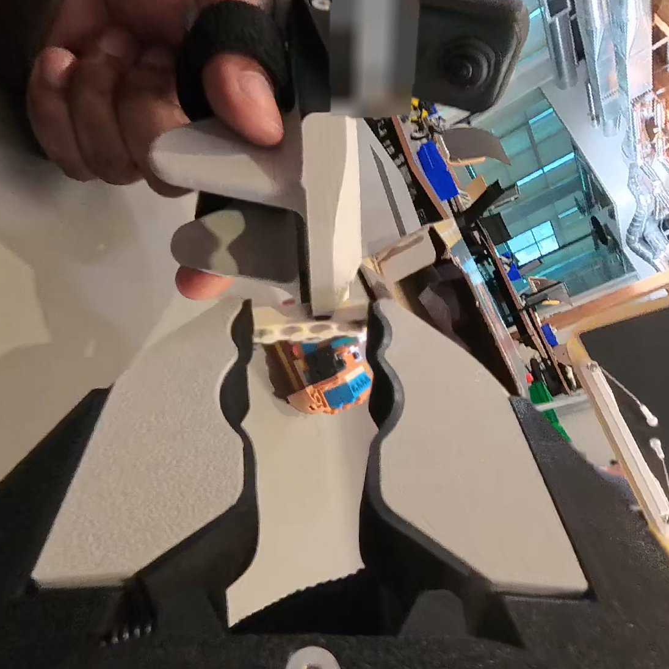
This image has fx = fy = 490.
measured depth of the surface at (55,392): 6.1 in
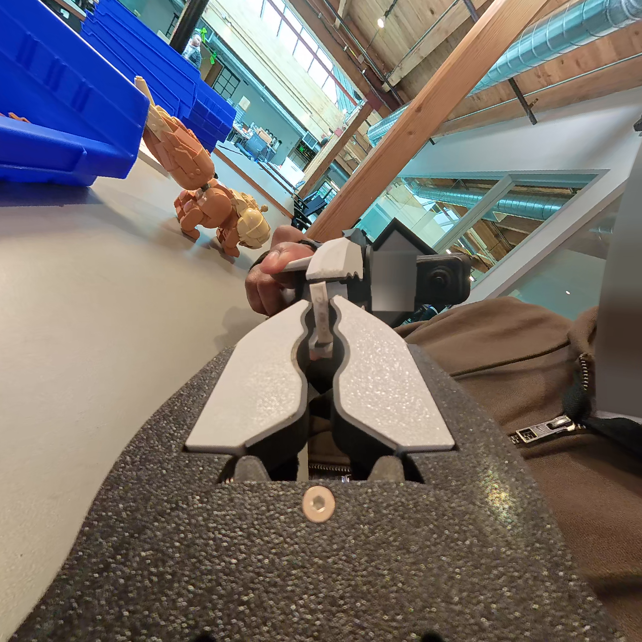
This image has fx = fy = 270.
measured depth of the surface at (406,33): 153.4 in
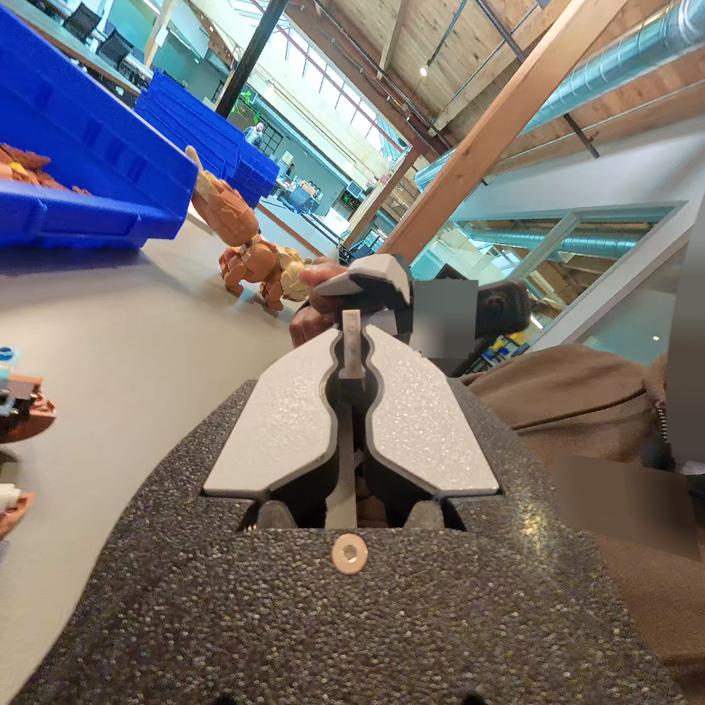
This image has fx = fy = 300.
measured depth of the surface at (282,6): 44.6 in
